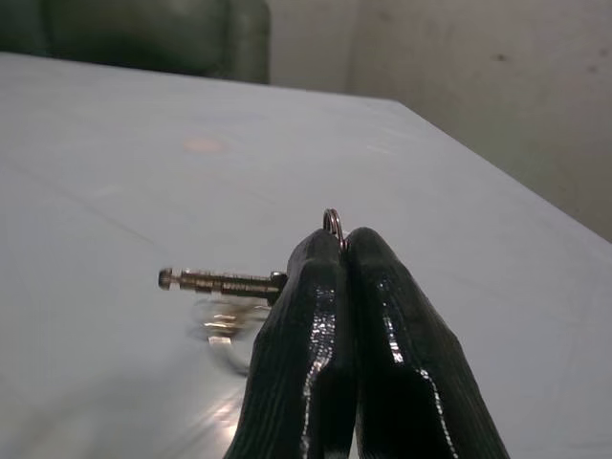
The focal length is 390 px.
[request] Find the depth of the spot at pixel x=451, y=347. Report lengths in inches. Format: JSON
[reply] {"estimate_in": 2.5}
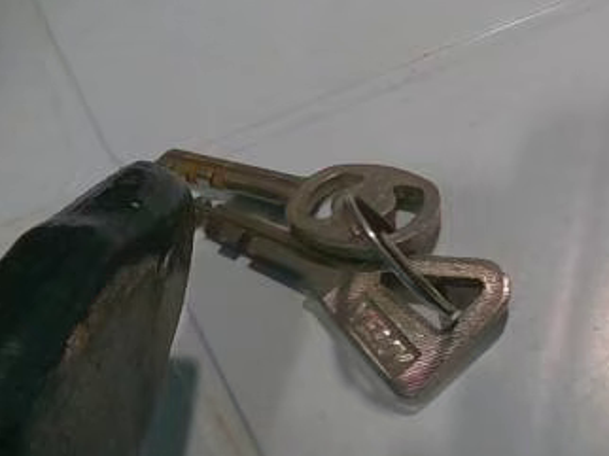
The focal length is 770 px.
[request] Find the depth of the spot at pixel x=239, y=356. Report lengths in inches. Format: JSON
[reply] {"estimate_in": 4.4}
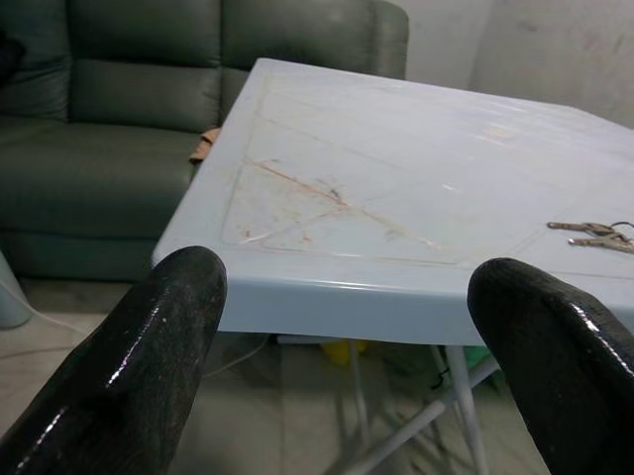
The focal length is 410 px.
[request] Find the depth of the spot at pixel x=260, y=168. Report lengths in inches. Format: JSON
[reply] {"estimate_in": 14.5}
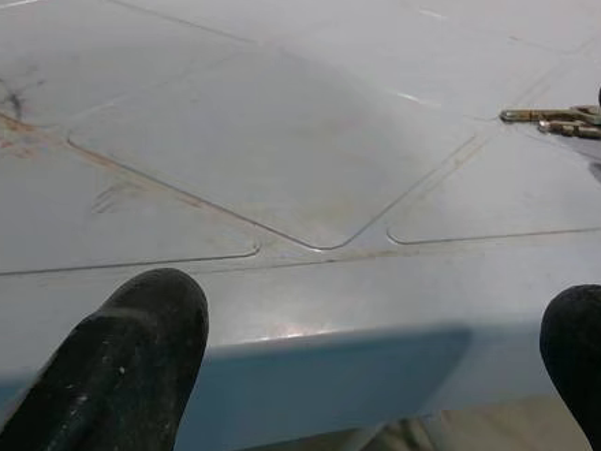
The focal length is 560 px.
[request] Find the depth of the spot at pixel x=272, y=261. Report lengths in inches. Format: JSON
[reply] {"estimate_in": 5.8}
